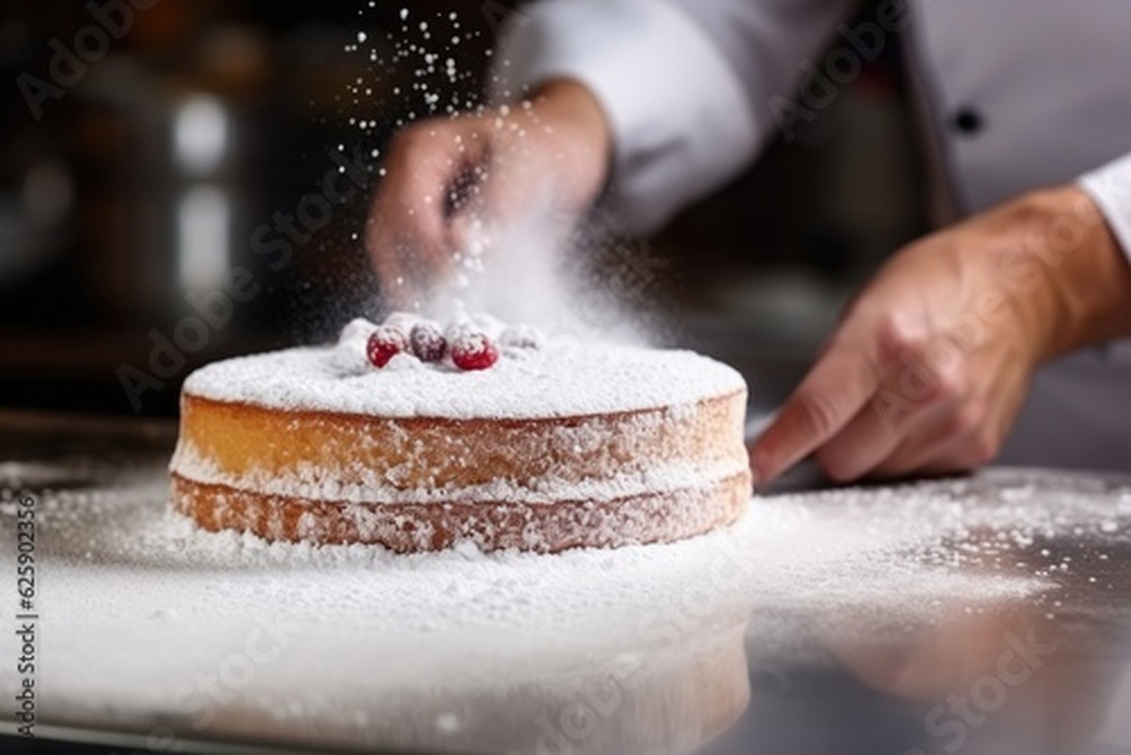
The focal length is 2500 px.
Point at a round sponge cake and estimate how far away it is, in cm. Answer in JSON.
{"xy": [462, 446], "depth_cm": 88.7}
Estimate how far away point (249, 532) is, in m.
0.914
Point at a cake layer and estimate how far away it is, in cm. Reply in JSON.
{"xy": [471, 518], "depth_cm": 89.0}
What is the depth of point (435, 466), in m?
0.889
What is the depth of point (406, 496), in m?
0.889
